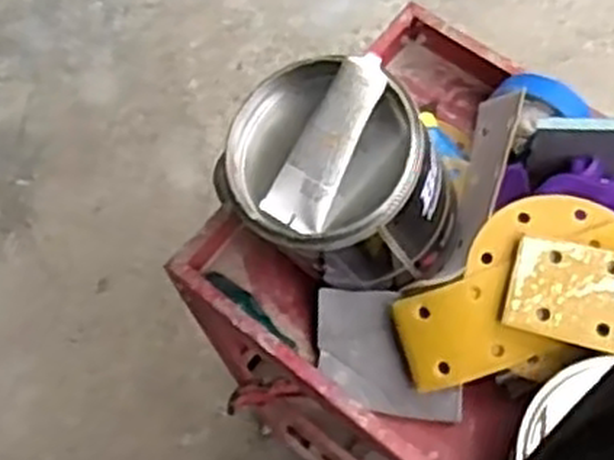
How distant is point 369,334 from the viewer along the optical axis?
2.404ft

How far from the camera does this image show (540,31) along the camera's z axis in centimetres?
166.8

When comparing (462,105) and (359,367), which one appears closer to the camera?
(359,367)

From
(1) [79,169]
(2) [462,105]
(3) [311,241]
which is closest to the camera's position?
(3) [311,241]

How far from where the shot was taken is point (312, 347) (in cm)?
76.9

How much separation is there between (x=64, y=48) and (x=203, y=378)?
72.3 centimetres

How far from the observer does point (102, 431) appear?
1.445 metres

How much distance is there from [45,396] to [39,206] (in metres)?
0.345

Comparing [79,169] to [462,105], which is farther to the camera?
[79,169]

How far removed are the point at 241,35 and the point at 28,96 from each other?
0.428 meters

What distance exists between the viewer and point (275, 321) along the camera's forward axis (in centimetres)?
78.6

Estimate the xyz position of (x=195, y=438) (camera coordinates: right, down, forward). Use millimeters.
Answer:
(-175, 325, 1445)

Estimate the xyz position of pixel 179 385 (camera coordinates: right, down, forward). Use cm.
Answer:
(-20.3, 24.4, 145.7)

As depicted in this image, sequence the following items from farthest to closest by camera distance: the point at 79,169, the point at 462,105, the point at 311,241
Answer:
1. the point at 79,169
2. the point at 462,105
3. the point at 311,241

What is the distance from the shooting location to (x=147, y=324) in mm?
1475

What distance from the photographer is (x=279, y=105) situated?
0.679 m

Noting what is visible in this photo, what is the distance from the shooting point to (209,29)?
173.1 centimetres

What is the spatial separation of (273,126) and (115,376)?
883mm

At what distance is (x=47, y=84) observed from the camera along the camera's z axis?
5.618 ft

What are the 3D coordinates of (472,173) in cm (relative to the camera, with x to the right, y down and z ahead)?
(14.2, -4.9, 76.5)

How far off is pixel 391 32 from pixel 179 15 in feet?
3.312

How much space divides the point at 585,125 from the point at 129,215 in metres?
1.026
